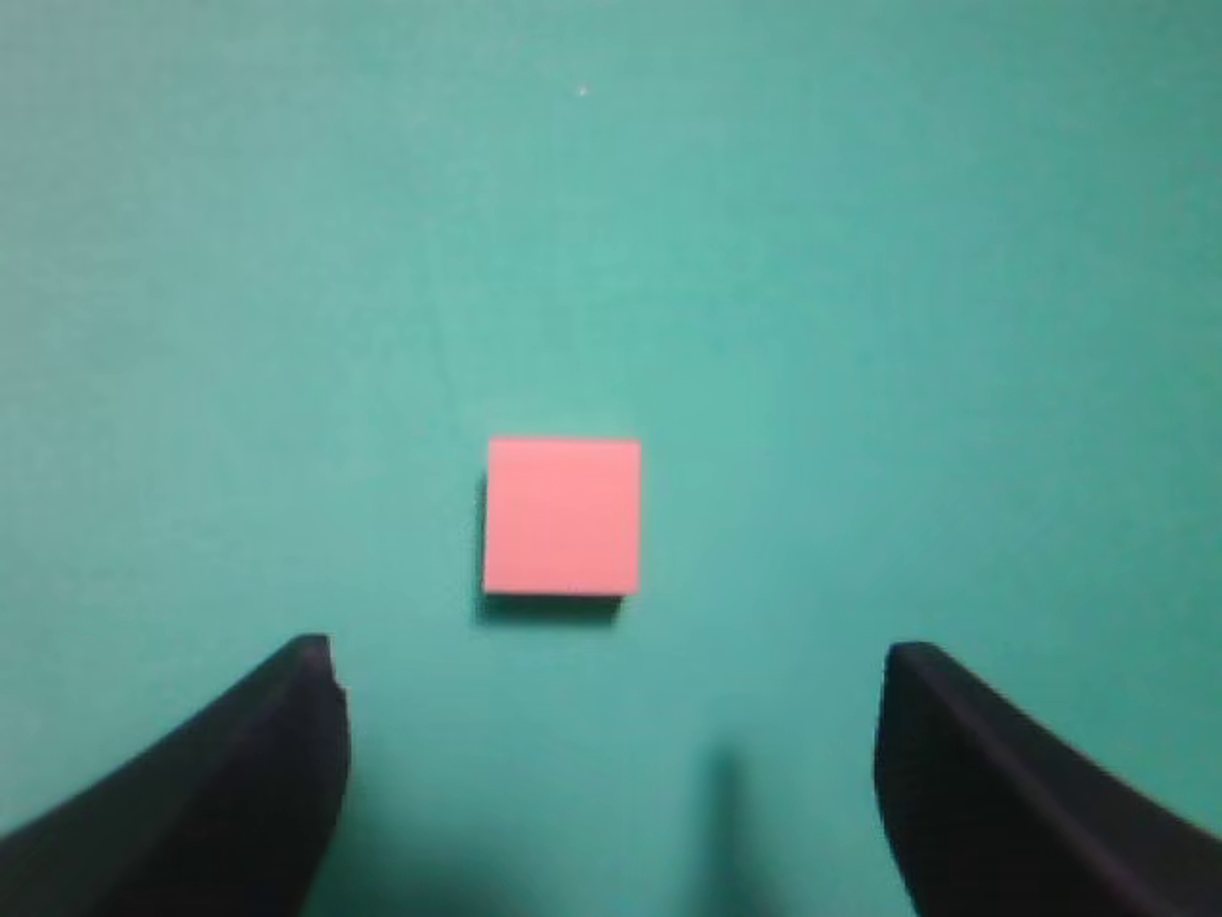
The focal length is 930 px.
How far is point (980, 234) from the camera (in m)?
0.23
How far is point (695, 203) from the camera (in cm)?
23.0
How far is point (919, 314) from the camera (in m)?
0.23
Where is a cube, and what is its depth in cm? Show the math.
Position in the image: (562, 524)
Opposite edges: (561, 595), (564, 440)
Size in pixels = √((564 − 561)² + (595 − 440)²) = 155 px
Real size ≈ 3.0 cm
Depth = focal length × real size ÷ size in pixels = 930 × 3.0 ÷ 155 = 18.0 cm
